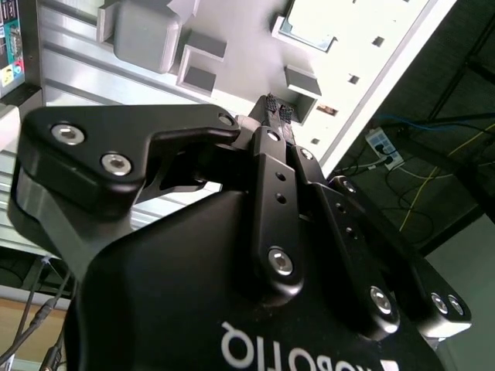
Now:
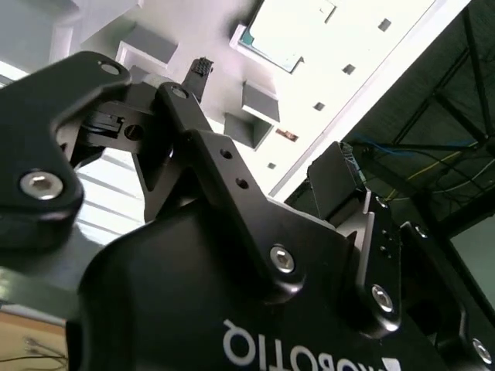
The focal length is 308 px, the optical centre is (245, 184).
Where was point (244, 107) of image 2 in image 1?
[289, 87]
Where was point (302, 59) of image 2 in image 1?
[335, 39]
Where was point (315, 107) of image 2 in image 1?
[350, 80]
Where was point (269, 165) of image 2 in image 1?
[313, 141]
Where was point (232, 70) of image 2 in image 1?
[274, 58]
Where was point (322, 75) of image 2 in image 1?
[354, 50]
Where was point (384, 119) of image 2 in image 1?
[416, 96]
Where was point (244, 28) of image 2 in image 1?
[282, 19]
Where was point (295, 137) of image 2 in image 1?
[335, 112]
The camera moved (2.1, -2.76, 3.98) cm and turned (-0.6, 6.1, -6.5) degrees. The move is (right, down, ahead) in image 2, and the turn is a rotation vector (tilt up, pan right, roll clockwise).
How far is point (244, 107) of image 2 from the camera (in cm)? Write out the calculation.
Match in image 1: (289, 87)
Lens distortion: small
With the camera's turn undone = (289, 87) rotated by (0.6, -6.1, 6.5) degrees = (267, 88)
Disparity in x = 267 - 244 = 23 px
Pixels from centre = 267 - 245 = 22 px
Depth = (focal length * move right - pixels from centre * move ahead) / disparity = (308 * 2.1 - 22 * 3.98) / 23 = (646.8 - 87.56) / 23 = 559.24 / 23 = 24.3 cm
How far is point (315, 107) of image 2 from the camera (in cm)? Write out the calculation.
Match in image 1: (350, 80)
Lens distortion: small
With the camera's turn undone = (350, 80) rotated by (0.6, -6.1, 6.5) degrees = (326, 90)
Disparity in y = 90 - 107 = -17 px
Pixels from centre = 90 - 184 = -94 px
Depth = (focal length * move down - pixels from centre * move ahead) / disparity = (308 * (-2.76) - (-94) * 3.98) / (-17) = (-850.08 - (-374.12)) / (-17) = -475.96 / (-17) = 28.0 cm
